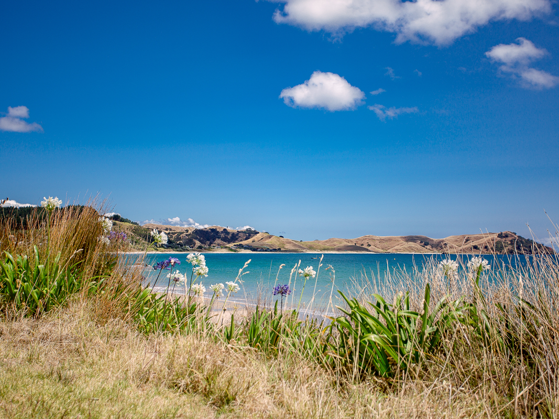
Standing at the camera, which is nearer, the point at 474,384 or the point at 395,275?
the point at 474,384

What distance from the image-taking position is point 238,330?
3914mm

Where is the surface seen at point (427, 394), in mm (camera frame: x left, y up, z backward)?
(-1055, -1313, -2246)

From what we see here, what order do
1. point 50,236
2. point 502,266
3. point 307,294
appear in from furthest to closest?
point 307,294 > point 50,236 > point 502,266

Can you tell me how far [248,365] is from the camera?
9.46 feet

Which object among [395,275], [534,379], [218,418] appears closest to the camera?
[218,418]

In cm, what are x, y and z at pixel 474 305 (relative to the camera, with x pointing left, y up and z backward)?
(-194, -96, -313)

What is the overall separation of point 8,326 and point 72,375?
1.64 m

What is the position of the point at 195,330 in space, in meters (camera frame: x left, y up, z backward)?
(0.85, -1.23, -3.26)

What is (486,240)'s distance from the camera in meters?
3.53

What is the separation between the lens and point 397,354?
274 centimetres

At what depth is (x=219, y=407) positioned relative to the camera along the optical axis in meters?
2.32

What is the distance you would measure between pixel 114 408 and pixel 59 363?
3.61 feet

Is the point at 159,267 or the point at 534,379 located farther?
the point at 159,267

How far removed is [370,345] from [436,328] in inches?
24.2

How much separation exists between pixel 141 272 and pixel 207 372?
122 inches

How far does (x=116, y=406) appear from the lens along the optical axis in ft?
6.56

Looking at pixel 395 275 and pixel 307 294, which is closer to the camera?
pixel 395 275

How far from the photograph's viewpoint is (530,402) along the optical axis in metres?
2.31

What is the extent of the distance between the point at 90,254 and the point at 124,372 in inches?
111

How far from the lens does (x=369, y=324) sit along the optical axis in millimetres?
2952

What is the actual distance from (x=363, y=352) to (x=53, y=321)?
335cm

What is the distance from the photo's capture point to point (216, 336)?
11.8 feet
